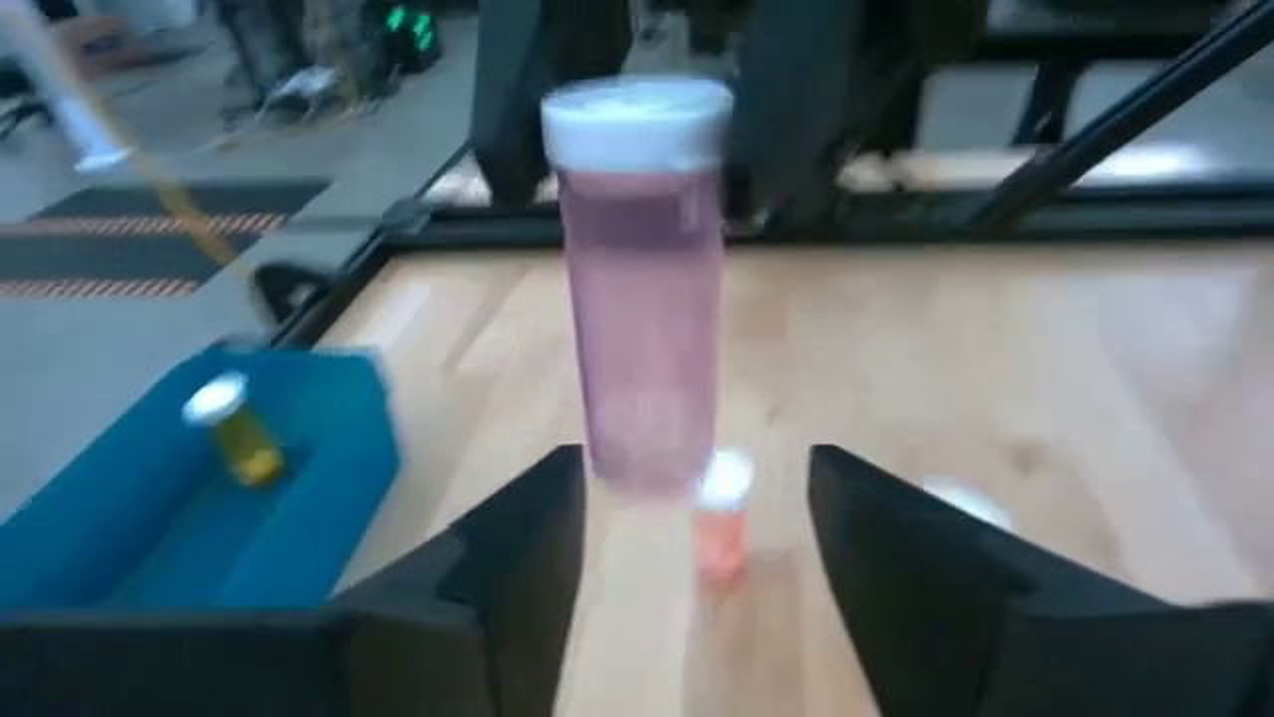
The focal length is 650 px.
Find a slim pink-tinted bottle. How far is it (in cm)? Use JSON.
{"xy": [634, 128], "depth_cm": 7.5}
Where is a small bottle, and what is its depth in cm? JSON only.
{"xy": [219, 409], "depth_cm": 33.0}
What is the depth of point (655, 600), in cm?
29.1
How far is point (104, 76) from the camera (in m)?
5.065
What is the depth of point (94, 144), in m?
3.518
